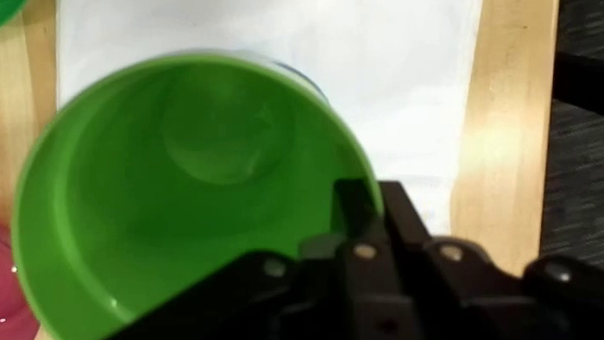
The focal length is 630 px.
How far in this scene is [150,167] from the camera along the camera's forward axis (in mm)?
244

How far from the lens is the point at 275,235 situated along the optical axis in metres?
0.232

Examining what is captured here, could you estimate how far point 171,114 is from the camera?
0.252 m

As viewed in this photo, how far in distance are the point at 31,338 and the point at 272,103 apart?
1.073ft

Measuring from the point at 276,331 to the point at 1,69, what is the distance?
0.400 meters

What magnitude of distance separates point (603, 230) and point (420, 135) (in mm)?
1391

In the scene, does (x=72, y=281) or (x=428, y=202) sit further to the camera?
(x=428, y=202)

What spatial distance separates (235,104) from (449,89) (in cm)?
28.2

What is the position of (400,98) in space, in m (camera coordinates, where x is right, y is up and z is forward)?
(0.075, 0.055, 0.490)

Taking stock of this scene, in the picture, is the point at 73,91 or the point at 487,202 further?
the point at 487,202

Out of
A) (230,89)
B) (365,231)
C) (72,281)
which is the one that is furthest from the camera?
(230,89)

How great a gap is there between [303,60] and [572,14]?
4.130ft

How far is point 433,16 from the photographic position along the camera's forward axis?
47.5cm

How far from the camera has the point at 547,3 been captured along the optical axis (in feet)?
1.599

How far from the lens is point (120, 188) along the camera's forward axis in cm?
22.5

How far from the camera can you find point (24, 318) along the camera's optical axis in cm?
48.6

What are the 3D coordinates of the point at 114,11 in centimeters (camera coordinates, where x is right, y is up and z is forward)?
(-13.3, 11.2, 43.8)

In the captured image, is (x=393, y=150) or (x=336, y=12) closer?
(x=336, y=12)

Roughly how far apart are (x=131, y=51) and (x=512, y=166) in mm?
312

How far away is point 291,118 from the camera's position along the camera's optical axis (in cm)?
24.8

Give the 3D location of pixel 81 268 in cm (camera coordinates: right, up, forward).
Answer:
(-7.0, -3.2, 19.8)

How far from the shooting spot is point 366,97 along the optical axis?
0.487 m

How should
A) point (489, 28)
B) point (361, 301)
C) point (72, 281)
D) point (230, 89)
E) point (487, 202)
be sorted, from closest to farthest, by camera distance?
point (361, 301)
point (72, 281)
point (230, 89)
point (489, 28)
point (487, 202)
